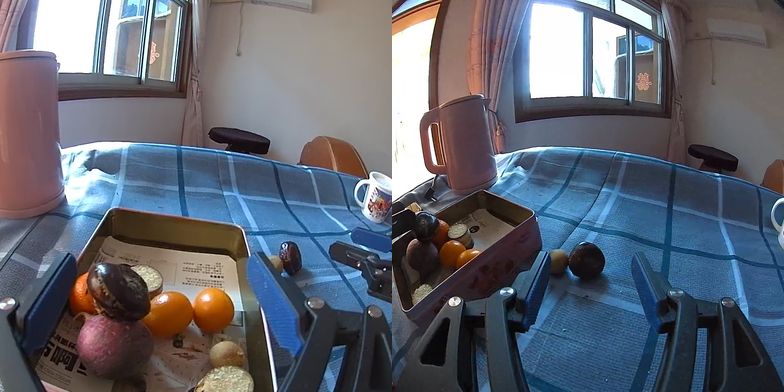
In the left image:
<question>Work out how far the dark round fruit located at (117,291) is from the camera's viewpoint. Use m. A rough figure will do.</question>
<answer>0.11 meters.</answer>
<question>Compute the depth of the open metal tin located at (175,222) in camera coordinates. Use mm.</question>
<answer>258 millimeters.</answer>
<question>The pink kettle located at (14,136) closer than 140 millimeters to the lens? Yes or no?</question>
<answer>No.</answer>
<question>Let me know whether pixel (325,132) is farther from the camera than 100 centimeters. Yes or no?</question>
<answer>Yes.</answer>
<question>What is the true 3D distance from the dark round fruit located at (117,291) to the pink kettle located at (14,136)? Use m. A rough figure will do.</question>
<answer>0.25 meters.</answer>
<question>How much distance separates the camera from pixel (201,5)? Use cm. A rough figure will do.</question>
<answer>177 centimeters.</answer>
